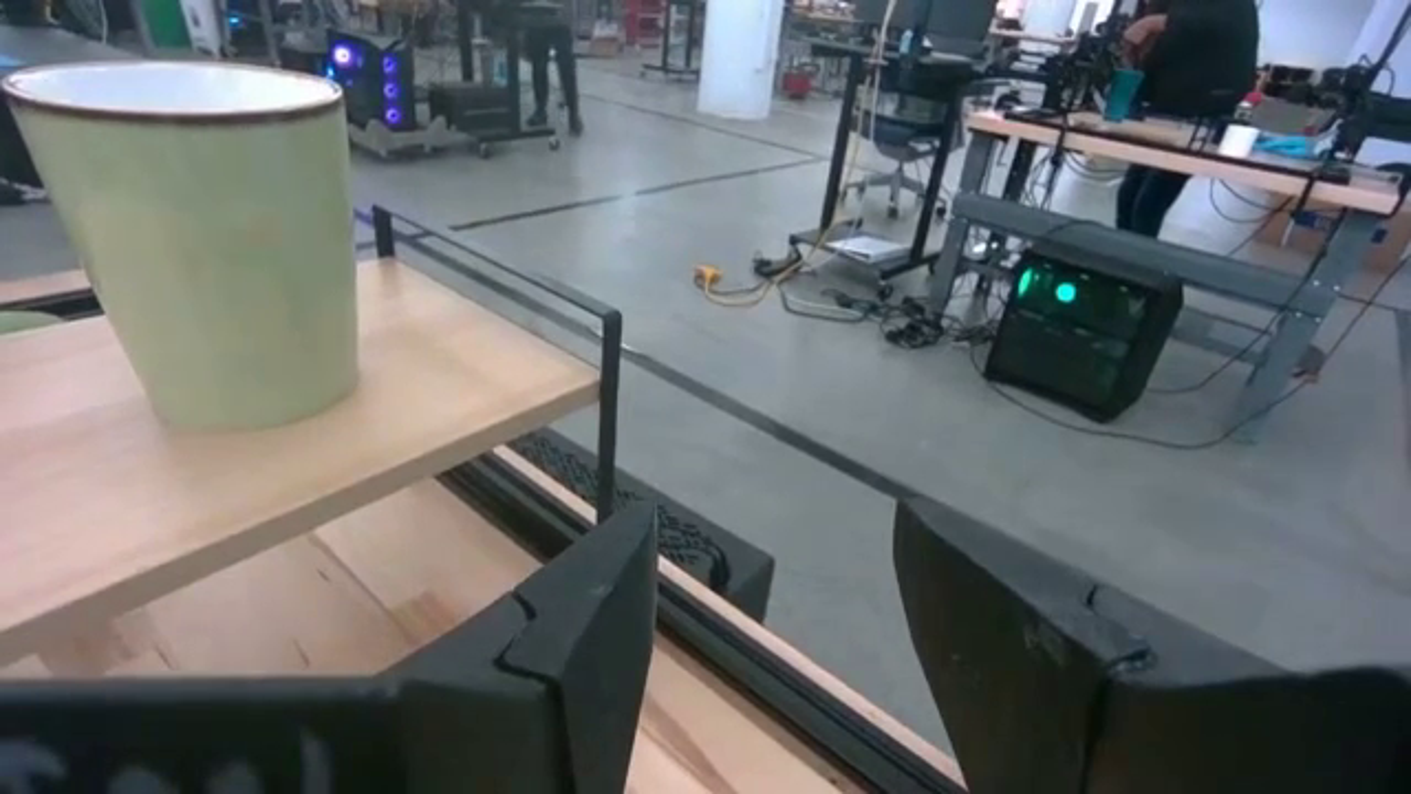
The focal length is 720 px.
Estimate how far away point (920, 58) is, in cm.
276.6
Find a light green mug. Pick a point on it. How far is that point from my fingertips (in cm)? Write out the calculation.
Where the fingertips would meet: pixel (776, 524), depth ≈ 10.9 cm
Light green mug: pixel (188, 153), depth ≈ 21.4 cm
Ahead = object depth − fingertip depth = 21.4 − 10.9 = 10.5 cm
Right of the fingertips ≈ -16.7 cm
Down from the fingertips ≈ -9.4 cm
Total distance = √(ahead² + right² + down²) = √(10.5² + (-16.7)² + (-9.4)²) = 21.9 cm
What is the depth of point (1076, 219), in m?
2.443
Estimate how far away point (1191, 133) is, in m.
2.388
